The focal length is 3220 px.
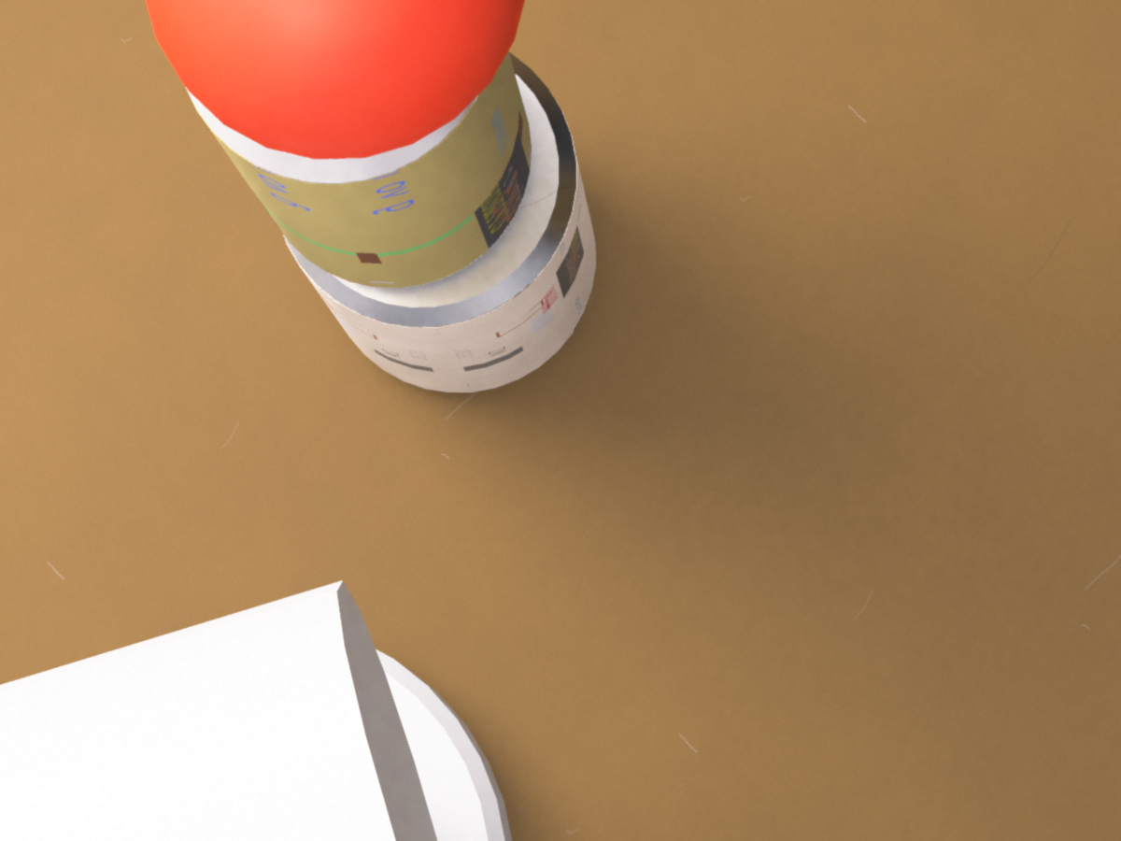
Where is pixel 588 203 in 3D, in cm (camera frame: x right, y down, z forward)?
(0.8, -6.0, 88.5)

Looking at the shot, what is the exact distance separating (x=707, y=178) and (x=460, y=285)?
0.13 metres

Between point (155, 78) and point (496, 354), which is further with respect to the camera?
point (155, 78)

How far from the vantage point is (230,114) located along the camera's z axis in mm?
612

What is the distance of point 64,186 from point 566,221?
0.602ft

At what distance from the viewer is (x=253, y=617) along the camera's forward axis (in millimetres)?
701

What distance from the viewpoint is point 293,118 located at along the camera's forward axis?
1.981 ft

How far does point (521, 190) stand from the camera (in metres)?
0.76

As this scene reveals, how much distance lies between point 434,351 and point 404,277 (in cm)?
5.6

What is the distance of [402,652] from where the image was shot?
0.87 m

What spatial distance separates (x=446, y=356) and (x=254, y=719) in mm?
166

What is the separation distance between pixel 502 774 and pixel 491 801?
0.03 meters

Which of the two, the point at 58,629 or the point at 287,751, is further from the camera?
the point at 58,629

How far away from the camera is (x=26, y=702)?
696mm

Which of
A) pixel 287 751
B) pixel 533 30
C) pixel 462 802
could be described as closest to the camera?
pixel 287 751

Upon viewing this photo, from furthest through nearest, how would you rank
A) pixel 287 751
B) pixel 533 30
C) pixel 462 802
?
pixel 533 30 > pixel 462 802 > pixel 287 751

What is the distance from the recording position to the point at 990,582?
2.834 feet

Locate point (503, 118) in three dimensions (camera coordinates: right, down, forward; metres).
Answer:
(-0.012, -0.066, 0.700)

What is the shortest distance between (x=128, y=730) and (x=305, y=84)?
0.518 ft

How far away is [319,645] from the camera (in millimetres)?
684

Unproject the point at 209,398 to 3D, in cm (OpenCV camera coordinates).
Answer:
(-9.6, -0.6, 88.3)

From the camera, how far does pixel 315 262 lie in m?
0.76
